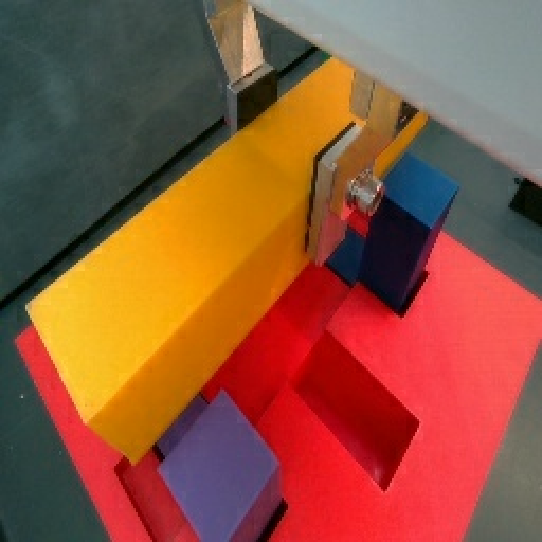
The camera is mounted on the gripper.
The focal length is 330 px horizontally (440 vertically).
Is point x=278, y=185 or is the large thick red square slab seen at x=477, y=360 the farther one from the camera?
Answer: the large thick red square slab seen at x=477, y=360
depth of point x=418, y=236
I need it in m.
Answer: 0.160 m
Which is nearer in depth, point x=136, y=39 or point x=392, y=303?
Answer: point x=392, y=303
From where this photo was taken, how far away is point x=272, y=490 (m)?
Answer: 0.122 m
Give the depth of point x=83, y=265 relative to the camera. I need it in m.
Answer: 0.100 m
